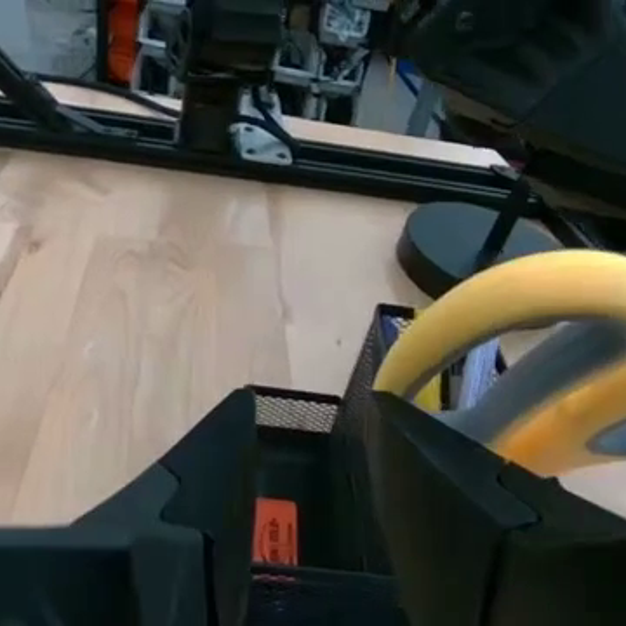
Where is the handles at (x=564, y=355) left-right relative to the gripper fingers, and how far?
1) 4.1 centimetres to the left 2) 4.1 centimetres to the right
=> 2
